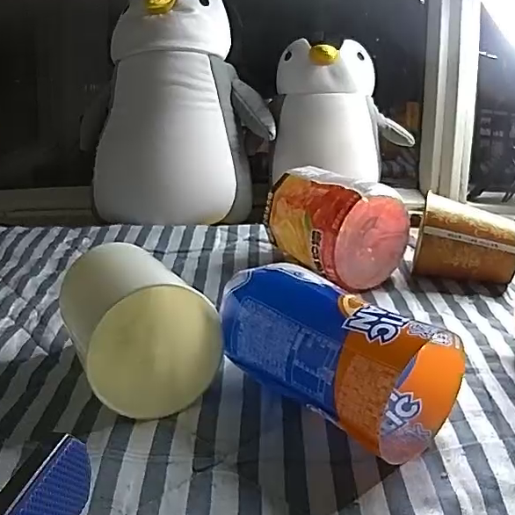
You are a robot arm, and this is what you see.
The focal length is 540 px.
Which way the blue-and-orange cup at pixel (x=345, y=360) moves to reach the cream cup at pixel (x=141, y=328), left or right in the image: left.
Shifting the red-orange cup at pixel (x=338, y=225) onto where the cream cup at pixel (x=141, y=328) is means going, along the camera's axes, 3.9 inches left, 2.4 inches down and 5.3 inches back.
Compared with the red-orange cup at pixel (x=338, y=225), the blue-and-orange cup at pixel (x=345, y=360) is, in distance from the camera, closer.
